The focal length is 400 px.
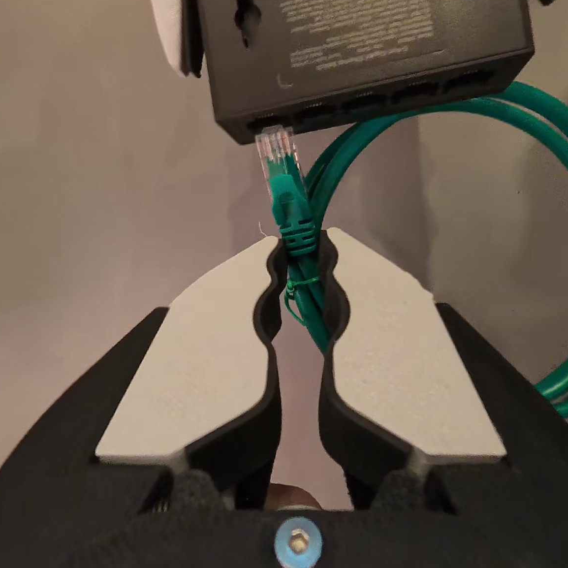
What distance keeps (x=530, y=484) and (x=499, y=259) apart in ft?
0.695

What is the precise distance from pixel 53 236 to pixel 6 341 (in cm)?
8.2

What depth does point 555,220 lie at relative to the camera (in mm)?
234

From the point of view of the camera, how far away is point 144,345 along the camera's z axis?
0.085 meters

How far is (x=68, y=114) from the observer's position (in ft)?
0.872

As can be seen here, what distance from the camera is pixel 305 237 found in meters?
0.123

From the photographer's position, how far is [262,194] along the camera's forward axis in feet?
0.838

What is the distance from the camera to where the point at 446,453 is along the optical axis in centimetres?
6.3

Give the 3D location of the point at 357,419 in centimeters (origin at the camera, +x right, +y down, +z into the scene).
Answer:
(1.3, 2.3, 6.8)

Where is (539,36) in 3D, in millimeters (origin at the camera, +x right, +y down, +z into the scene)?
(153, -149, 225)

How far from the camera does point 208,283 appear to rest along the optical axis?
0.336 feet

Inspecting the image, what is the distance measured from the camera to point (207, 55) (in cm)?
10.8

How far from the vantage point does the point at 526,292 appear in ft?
0.790

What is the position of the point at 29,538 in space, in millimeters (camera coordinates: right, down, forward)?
(-34, 34, 56)
